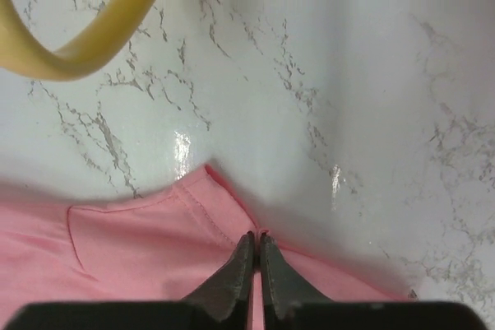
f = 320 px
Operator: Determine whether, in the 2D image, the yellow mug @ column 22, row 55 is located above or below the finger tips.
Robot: above
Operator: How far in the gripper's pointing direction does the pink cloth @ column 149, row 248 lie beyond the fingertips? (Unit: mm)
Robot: 8
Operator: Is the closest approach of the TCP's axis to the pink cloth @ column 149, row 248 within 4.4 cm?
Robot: no
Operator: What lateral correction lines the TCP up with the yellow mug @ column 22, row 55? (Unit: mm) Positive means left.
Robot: 47
